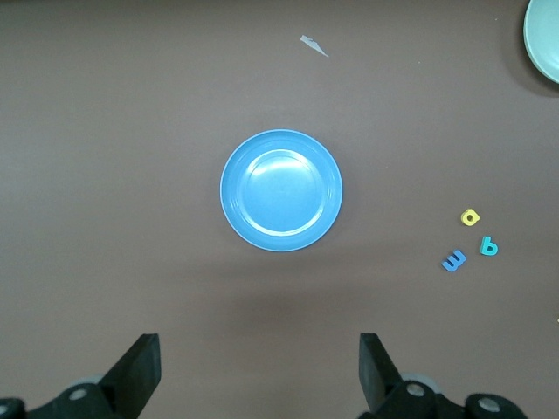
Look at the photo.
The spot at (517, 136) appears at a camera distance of 55.4 centimeters.
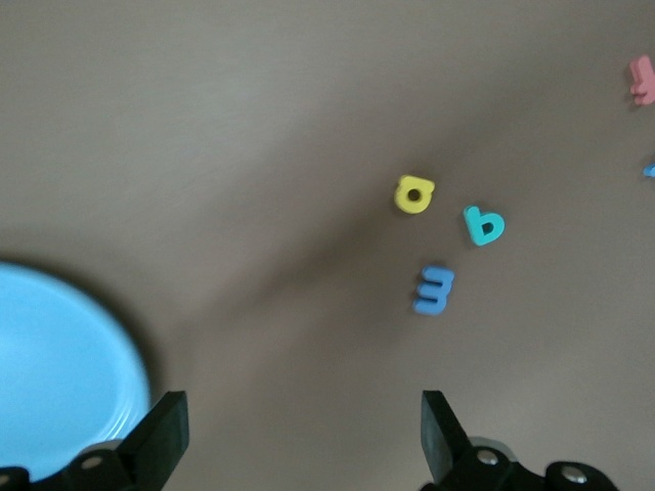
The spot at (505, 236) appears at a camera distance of 31.0 centimeters.
